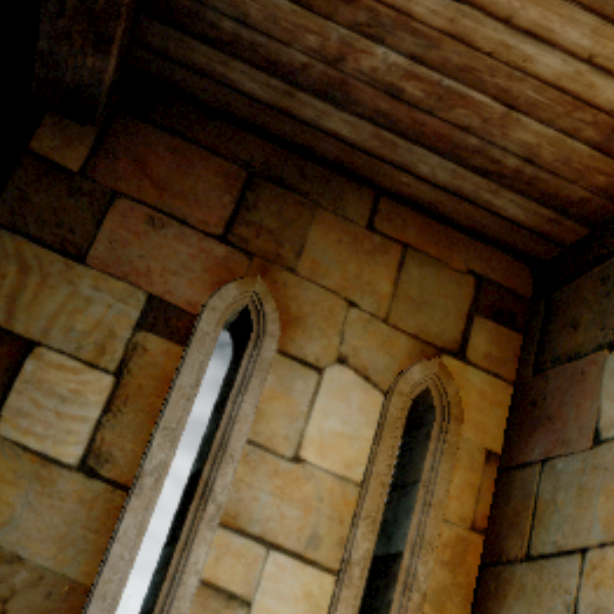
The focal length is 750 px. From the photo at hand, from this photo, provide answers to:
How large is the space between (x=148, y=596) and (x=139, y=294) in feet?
4.32

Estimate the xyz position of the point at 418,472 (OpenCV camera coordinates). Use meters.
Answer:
(0.48, 0.77, 3.56)

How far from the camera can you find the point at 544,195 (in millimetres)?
3881

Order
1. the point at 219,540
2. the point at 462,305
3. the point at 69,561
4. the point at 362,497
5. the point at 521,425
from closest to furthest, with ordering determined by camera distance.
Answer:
1. the point at 69,561
2. the point at 219,540
3. the point at 362,497
4. the point at 521,425
5. the point at 462,305

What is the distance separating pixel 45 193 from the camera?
10.9 ft

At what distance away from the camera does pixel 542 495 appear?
330 cm

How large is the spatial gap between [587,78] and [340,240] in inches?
46.5

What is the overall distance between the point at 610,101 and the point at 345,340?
1387 mm

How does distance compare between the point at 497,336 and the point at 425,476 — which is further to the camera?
the point at 497,336

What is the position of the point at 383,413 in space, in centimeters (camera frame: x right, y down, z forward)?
(31, 50, 353)

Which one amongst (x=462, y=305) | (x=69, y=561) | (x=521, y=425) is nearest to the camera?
(x=69, y=561)

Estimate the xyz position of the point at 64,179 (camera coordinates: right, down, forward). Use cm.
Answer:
(-113, -58, 339)

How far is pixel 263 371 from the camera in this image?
334cm

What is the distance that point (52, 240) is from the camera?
324 centimetres

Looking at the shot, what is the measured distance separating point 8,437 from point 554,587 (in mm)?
2156

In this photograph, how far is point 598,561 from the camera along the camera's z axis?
285 cm

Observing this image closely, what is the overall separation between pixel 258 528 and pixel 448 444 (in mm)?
998

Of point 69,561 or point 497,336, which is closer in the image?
point 69,561

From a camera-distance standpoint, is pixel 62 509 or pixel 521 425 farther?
pixel 521 425

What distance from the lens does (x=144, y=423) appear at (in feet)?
10.0

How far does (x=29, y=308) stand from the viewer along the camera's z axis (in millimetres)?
3059

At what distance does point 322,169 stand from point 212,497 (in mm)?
1837

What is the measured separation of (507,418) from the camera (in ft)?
12.6
